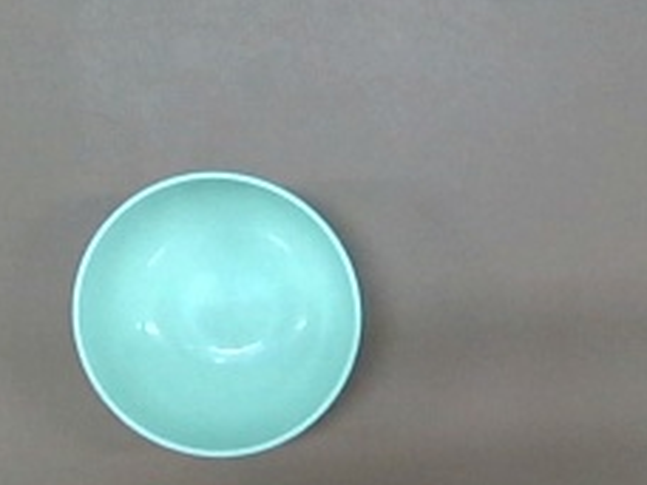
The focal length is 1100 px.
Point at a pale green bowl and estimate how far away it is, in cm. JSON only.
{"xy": [219, 296], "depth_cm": 55.5}
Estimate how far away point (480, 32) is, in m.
0.543
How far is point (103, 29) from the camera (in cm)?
54.8
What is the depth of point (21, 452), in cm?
57.7
